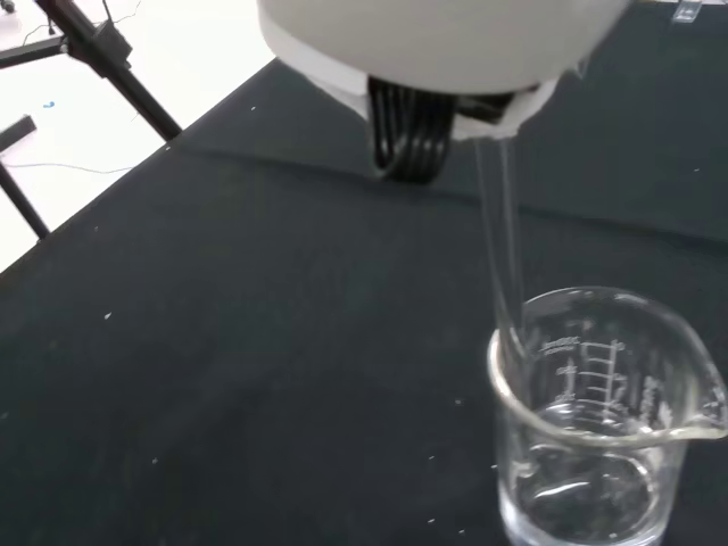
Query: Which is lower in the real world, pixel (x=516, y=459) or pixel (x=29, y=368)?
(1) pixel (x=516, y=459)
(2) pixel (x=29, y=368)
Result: (2)
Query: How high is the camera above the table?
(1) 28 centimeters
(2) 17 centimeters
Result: (1)
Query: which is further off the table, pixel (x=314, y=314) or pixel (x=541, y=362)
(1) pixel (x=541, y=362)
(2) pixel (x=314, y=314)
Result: (1)
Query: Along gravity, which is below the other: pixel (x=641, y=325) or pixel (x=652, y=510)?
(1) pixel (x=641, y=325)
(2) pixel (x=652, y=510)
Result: (2)
